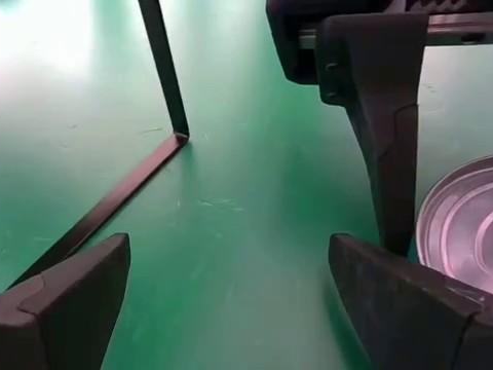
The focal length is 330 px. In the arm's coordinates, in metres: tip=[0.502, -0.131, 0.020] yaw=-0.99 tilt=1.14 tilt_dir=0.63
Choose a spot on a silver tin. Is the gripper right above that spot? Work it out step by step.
Silver tin: pixel (470, 229)
Spot straight below the gripper: (233, 276)
Offset right in the image ≈ 0.081 m
Offset up in the image ≈ 0.005 m
Image right, in the arm's axes = (cos(yaw), sin(yaw)) = (cos(-0.99), sin(-0.99)) = (0.549, -0.836)
Image up, in the arm's axes = (-sin(yaw), cos(yaw)) = (0.836, 0.549)
Move = offset right × image right + offset up × image up = 0.081 × (0.549, -0.836) + 0.005 × (0.836, 0.549) = (0.049, -0.065) m
Goal = tip + move = (0.502, -0.131) + (0.049, -0.065) = (0.551, -0.196) m
Length of the move = √(0.049² + (-0.065)²) = 0.081 m
Lined up (within 0.02 m)? 0.081 ≥ 0.02, so no
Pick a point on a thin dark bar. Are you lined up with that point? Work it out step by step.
Thin dark bar: pixel (179, 122)
Spot straight below the gripper: (233, 276)
Offset right in the image ≈ -0.023 m
Offset up in the image ≈ 0.088 m
Image right, in the arm's axes = (cos(yaw), sin(yaw)) = (cos(-0.99), sin(-0.99)) = (0.549, -0.836)
Image up, in the arm's axes = (-sin(yaw), cos(yaw)) = (0.836, 0.549)
Move = offset right × image right + offset up × image up = -0.023 × (0.549, -0.836) + 0.088 × (0.836, 0.549) = (0.061, 0.068) m
Goal = tip + move = (0.502, -0.131) + (0.061, 0.068) = (0.563, -0.063) m
Length of the move = √(0.061² + 0.068²) = 0.091 m
Lined up (within 0.02 m)? 0.091 ≥ 0.02, so no
